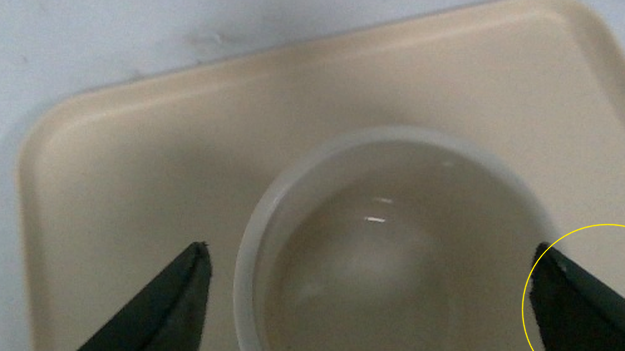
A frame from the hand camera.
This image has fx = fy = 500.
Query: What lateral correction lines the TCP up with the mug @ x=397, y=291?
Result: Right 2.6 centimeters
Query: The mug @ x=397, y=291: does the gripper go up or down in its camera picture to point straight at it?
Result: Down
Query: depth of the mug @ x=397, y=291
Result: 21.1 centimeters
